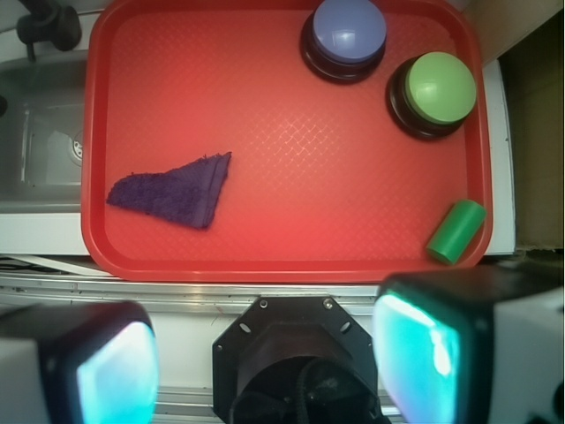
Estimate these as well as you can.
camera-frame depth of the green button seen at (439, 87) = 27.3 centimetres
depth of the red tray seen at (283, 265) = 28.7 centimetres
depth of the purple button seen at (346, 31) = 26.9 centimetres
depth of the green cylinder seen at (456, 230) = 27.6 centimetres
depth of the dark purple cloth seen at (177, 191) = 28.1 centimetres
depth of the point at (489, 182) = 28.7 centimetres
